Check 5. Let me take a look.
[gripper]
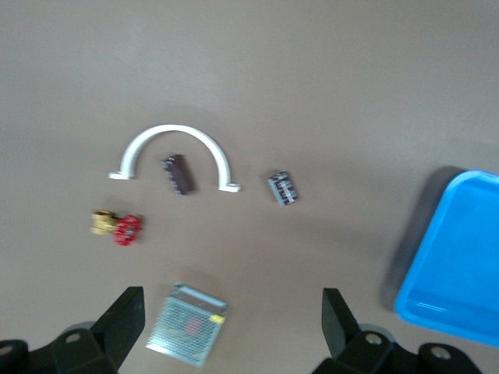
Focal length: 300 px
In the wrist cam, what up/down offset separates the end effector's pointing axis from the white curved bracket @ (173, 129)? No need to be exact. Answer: 13 cm up.
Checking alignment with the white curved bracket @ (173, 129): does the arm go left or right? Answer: Left.
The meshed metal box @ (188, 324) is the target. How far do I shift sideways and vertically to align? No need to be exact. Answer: 10 cm to the left / 19 cm down.
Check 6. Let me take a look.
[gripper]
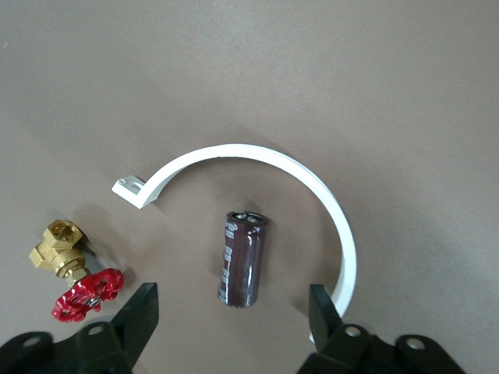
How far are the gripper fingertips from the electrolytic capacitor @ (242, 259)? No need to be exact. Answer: 4 cm.
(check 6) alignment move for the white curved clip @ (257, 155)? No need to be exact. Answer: 1 cm to the right / 8 cm up.
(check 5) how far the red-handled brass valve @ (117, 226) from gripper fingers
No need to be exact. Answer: 36 cm.
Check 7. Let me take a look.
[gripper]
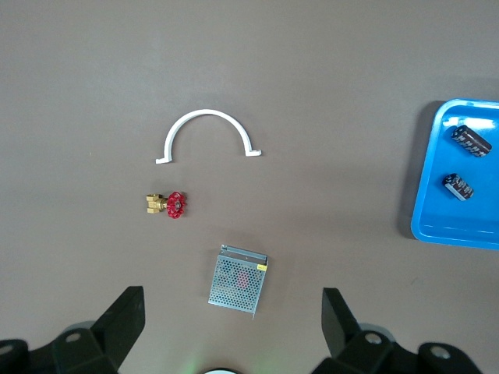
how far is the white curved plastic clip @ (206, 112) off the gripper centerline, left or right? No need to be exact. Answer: 7 cm to the left.
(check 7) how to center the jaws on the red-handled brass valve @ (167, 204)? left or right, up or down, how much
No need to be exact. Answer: 15 cm to the left / 0 cm up.
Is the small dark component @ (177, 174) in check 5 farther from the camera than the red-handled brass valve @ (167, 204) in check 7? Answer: No.
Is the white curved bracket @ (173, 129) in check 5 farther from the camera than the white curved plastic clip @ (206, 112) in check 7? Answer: No.
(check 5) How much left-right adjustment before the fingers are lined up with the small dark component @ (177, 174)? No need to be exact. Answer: 10 cm to the left.
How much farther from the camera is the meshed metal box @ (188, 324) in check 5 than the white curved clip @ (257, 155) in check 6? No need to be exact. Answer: 32 cm.
